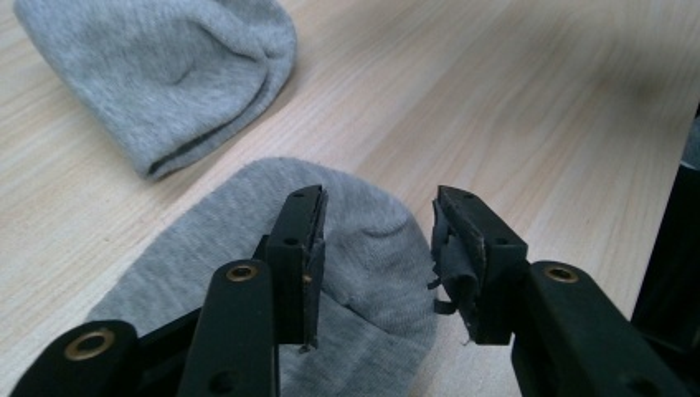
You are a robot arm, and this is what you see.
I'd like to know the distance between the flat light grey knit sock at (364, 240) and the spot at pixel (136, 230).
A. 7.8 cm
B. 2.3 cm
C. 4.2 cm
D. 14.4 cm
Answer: A. 7.8 cm
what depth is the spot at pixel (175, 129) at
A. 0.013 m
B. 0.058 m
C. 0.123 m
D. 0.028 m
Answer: C. 0.123 m
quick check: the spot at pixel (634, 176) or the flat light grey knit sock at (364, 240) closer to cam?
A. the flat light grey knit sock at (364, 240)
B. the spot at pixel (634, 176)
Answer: A. the flat light grey knit sock at (364, 240)
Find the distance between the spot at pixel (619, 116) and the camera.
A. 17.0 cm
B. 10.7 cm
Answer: A. 17.0 cm
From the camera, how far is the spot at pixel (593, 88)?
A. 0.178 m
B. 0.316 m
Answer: A. 0.178 m
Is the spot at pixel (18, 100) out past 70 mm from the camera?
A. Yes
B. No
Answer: A. Yes
